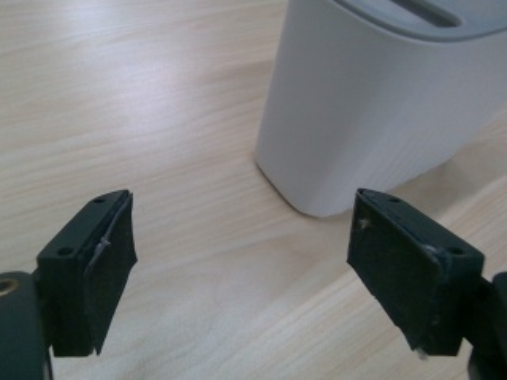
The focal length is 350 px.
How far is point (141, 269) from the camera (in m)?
0.170
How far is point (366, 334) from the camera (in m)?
0.162
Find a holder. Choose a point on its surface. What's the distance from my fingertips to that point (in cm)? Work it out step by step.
Where the fingertips would meet: pixel (238, 212), depth ≈ 11.4 cm
Holder: pixel (381, 102), depth ≈ 13.6 cm
Ahead = object depth - fingertip depth = 13.6 - 11.4 = 2.2 cm
Right of the fingertips ≈ 5.9 cm
Down from the fingertips ≈ -4.2 cm
Total distance = sqrt(ahead^2 + right^2 + down^2) = sqrt(2.2^2 + 5.9^2 + (-4.2)^2) = 7.6 cm
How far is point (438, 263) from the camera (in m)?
0.067
